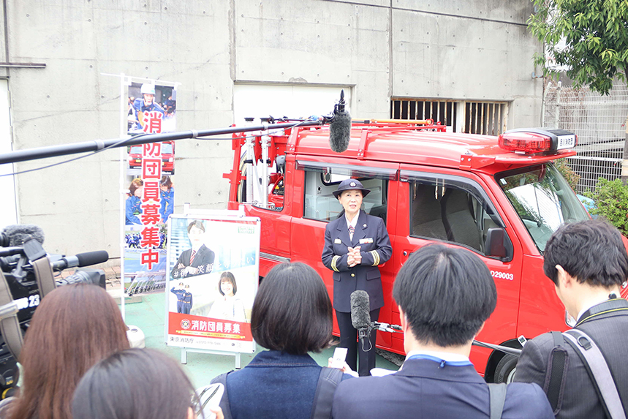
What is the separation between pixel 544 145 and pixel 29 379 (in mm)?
3678

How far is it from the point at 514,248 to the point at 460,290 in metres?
2.35

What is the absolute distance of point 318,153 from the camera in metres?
5.06

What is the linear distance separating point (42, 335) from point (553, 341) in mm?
1699

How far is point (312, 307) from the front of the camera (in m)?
1.95

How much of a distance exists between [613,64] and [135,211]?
24.1 ft

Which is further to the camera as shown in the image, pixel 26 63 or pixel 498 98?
pixel 498 98

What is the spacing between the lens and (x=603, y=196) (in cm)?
881

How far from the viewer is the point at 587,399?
174 cm

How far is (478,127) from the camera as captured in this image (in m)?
11.6

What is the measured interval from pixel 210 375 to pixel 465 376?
391cm

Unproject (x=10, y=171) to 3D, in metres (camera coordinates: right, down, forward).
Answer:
(-4.12, -0.51, 7.40)

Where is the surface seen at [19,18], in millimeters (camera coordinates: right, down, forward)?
(-3906, -2528, 7254)

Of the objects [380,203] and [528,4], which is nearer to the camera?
[380,203]

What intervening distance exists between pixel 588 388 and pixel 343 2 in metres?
8.84

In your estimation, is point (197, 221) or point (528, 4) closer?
point (197, 221)

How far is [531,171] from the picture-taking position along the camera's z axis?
4.32 m

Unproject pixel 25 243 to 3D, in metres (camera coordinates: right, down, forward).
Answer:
(-1.34, 0.16, 2.53)

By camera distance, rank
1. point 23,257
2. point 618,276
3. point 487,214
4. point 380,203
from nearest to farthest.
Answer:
point 618,276, point 23,257, point 487,214, point 380,203

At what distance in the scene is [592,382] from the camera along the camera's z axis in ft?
5.67

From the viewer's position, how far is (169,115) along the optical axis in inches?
248

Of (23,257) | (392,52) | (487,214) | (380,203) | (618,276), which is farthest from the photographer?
(392,52)

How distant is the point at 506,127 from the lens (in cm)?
1180
